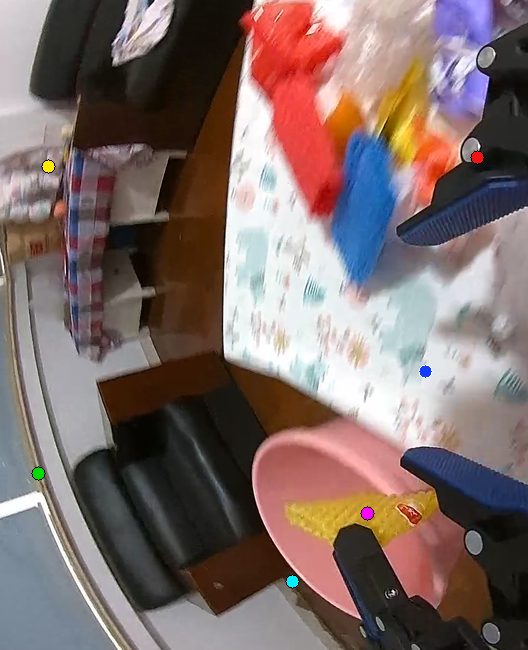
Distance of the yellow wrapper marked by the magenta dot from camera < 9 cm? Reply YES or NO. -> NO
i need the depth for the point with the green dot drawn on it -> approx. 134.8 cm
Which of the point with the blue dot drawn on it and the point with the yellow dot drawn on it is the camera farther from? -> the point with the yellow dot drawn on it
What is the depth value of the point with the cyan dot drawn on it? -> approx. 144.0 cm
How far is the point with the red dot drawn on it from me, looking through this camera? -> approx. 6.4 cm
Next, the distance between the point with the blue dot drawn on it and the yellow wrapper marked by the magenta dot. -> approx. 10.3 cm
